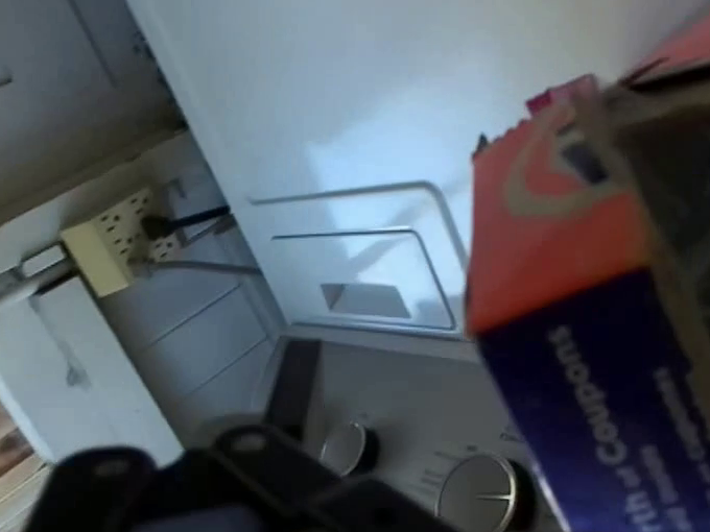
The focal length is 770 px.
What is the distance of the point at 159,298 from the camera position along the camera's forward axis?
0.935 meters

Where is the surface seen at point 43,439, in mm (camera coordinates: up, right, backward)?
(-194, -345, -858)

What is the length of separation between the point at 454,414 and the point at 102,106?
1.946ft

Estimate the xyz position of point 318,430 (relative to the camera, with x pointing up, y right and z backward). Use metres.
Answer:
(-0.143, -0.031, -0.664)

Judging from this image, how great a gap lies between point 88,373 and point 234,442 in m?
0.810

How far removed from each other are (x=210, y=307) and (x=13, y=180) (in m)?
0.271

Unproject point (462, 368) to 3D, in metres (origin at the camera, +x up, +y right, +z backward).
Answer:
(-0.083, 0.086, -0.611)

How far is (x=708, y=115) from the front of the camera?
0.503 ft

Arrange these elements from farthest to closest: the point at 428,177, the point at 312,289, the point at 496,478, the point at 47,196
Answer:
the point at 47,196 → the point at 312,289 → the point at 428,177 → the point at 496,478

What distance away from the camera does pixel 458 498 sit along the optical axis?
0.513 metres

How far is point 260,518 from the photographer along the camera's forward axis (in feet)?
0.338

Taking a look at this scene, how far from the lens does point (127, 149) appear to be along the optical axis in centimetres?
91.1

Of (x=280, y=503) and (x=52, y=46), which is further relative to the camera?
(x=52, y=46)

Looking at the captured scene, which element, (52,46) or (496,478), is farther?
(52,46)

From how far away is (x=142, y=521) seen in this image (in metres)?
0.102

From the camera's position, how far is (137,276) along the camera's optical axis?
845 millimetres

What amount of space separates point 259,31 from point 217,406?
531mm

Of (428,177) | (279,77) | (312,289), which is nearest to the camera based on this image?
(428,177)

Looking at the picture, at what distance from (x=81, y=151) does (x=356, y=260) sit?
40.8cm

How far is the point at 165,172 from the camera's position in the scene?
908 mm

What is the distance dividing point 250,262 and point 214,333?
0.141 m

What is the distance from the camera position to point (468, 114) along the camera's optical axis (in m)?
0.505

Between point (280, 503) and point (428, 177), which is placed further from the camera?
point (428, 177)
